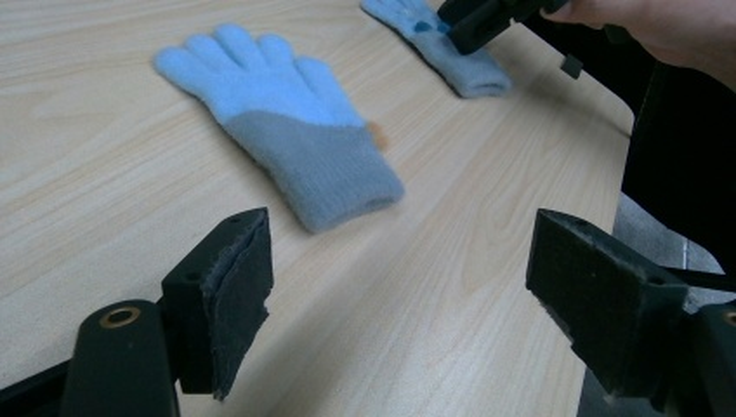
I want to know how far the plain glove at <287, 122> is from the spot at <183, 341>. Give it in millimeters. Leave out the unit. 126
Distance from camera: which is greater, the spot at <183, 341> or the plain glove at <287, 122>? plain glove at <287, 122>
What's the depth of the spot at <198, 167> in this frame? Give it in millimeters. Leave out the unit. 161
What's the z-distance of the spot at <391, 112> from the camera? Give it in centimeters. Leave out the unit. 23.5
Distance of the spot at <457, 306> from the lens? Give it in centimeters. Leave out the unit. 17.1
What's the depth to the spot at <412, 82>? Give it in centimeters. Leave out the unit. 26.3
